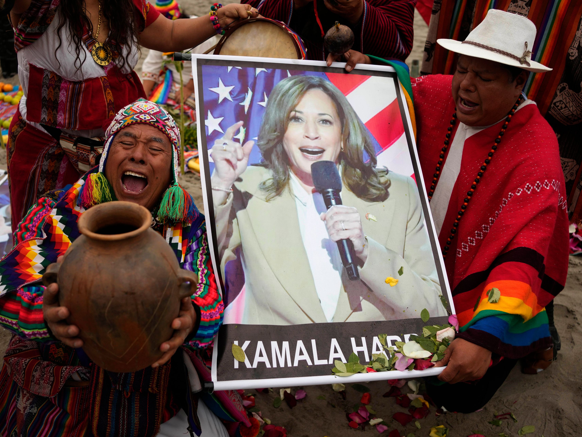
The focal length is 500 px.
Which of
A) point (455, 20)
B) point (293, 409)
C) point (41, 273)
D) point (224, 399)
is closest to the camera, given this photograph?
point (41, 273)

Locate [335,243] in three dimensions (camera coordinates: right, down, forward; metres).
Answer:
(0.19, 0.11, 2.18)

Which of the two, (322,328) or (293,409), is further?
(293,409)

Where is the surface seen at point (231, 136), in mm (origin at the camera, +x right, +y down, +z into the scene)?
(-269, -371, 2267)

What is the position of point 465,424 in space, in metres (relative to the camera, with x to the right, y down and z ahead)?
(0.96, 1.13, 2.77)

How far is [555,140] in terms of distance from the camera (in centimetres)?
229

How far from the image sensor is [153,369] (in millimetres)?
1951

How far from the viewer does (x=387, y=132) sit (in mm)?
2484

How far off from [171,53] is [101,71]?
282 centimetres

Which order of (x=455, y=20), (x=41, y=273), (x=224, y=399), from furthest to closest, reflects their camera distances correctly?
(x=455, y=20) > (x=224, y=399) > (x=41, y=273)

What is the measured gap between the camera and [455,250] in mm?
2493

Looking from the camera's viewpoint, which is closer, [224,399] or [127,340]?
[127,340]

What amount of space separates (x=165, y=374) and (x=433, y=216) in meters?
1.52

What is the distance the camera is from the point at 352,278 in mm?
2106

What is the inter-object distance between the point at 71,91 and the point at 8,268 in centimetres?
92

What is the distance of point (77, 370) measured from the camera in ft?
6.30

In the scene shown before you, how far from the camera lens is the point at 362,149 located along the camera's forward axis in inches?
95.2

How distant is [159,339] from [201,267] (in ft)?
1.65

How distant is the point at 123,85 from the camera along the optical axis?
96.3 inches

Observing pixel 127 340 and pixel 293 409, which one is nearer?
pixel 127 340

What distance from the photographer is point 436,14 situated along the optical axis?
390cm

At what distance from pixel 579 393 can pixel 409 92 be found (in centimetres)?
203

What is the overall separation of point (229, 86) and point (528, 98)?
5.44 feet
